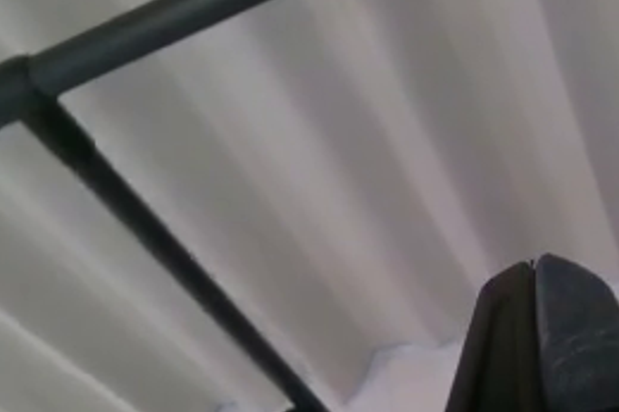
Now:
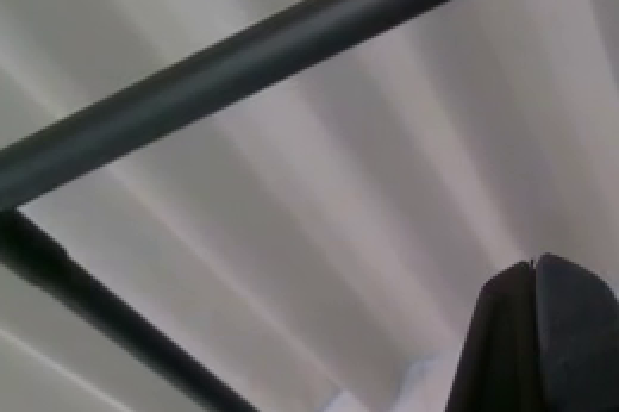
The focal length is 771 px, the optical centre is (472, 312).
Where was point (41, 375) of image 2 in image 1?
[22, 352]
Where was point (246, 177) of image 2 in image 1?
[226, 162]
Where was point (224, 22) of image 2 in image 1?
hidden
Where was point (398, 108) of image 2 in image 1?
[368, 100]
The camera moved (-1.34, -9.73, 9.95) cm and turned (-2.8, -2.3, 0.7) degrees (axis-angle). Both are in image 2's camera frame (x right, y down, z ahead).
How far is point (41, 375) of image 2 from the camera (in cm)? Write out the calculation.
Match in image 1: (22, 352)
Lens distortion: small
Corrected for the turn = (22, 352) rotated by (2.8, 2.3, -0.7) degrees = (63, 319)
Shift in y = 319 - 375 = -56 px
Pixels from centre = 319 - 312 = 7 px
Depth = (focal length · move down - pixels from centre · move ahead) / shift = (771 · (-9.73) - 7 · 9.95) / (-56) = (-7501.83 - 69.65) / (-56) = -7571.48 / (-56) = 135.2 cm
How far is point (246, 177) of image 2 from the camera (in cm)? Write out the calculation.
Match in image 1: (226, 162)
Lens distortion: small
Corrected for the turn = (226, 162) rotated by (2.8, 2.3, -0.7) degrees = (255, 127)
Shift in y = 127 - 177 = -50 px
Pixels from centre = 127 - 312 = -185 px
Depth = (focal length · move down - pixels from centre · move ahead) / shift = (771 · (-9.73) - (-185) · 9.95) / (-50) = (-7501.83 - (-1840.75)) / (-50) = -5661.08 / (-50) = 113.2 cm
